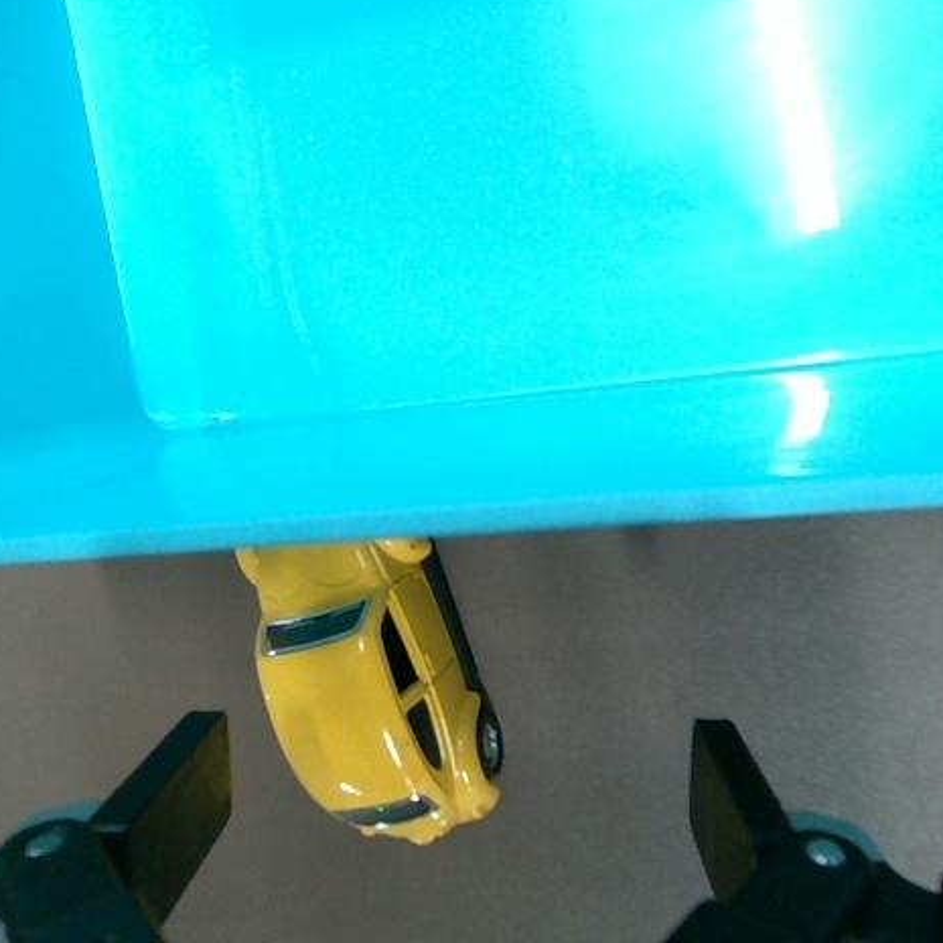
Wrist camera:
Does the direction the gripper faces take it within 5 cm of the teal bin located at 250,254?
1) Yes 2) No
2) No
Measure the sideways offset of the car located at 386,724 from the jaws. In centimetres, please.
left: 1.9 cm
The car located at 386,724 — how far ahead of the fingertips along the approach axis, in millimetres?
21 mm
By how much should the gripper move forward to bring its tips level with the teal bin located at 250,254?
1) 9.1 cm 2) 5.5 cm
2) 5.5 cm
